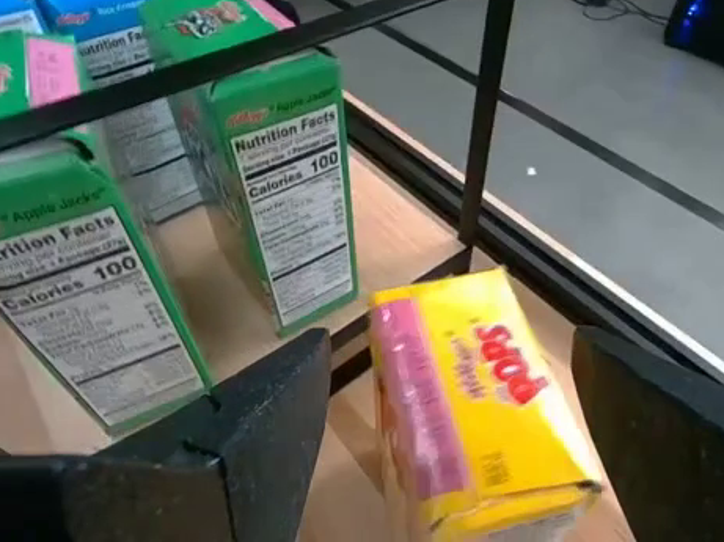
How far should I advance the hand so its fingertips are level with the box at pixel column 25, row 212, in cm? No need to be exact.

Close to 2 centimeters.

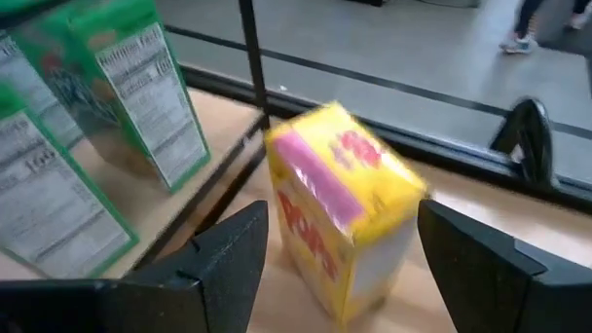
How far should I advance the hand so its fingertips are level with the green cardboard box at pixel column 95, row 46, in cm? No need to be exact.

Close to 5 centimeters.

